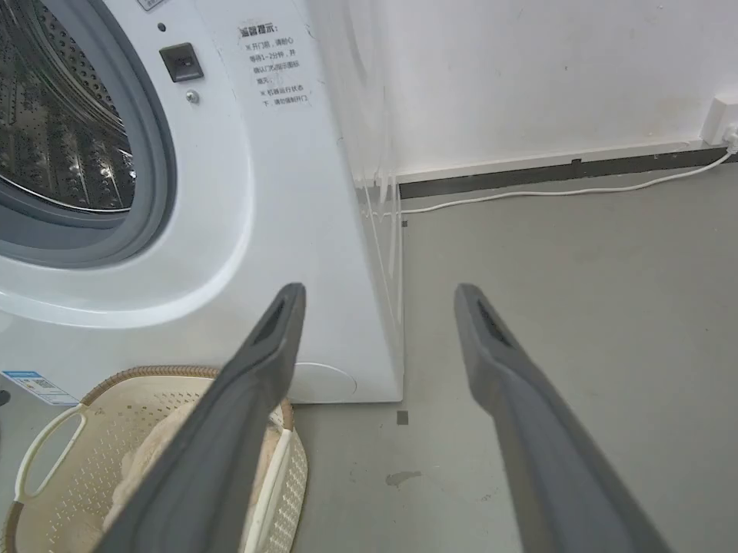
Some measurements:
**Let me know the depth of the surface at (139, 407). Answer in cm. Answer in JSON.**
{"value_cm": 51.9}

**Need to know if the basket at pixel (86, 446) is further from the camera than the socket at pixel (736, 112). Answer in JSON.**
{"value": false}

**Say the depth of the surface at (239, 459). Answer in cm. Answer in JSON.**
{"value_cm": 6.3}

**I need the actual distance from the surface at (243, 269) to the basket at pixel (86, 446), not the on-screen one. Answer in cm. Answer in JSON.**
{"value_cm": 34.8}

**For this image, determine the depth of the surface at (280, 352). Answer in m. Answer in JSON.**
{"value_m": 0.082}

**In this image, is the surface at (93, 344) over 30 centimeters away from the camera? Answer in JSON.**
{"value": true}

